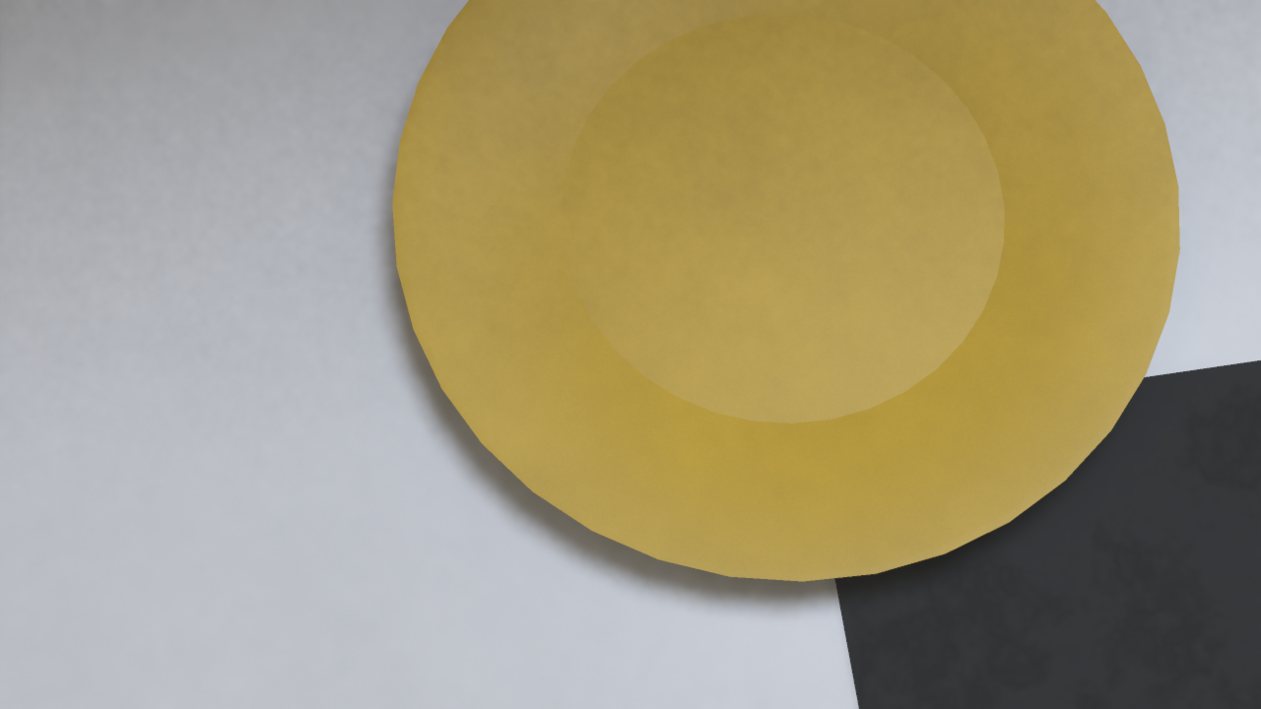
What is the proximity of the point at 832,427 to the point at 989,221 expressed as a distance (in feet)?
0.29

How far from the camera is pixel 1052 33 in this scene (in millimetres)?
629

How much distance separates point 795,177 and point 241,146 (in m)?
0.18

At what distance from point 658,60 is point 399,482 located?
0.17 m

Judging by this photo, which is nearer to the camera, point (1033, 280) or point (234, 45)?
point (1033, 280)

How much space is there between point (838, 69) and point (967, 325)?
99 millimetres

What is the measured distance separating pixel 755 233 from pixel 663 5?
0.09m

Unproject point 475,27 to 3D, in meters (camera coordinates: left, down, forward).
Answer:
(0.051, -0.108, 0.631)

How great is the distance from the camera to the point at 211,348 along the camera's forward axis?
61.4cm

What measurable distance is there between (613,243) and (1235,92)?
0.21 meters

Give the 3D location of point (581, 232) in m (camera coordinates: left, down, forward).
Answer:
(0.016, -0.040, 0.620)

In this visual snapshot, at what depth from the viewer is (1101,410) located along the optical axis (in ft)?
1.92

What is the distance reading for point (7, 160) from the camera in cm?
63.7

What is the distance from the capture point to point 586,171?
24.68 inches

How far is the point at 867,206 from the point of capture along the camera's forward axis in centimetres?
62.1

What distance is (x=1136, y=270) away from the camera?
60.1cm

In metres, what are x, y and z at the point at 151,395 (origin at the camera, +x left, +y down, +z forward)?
(0.153, 0.013, 0.610)

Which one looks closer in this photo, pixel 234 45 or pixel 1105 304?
pixel 1105 304

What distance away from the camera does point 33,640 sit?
1.918ft

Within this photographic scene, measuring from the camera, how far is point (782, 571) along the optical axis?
0.57 m
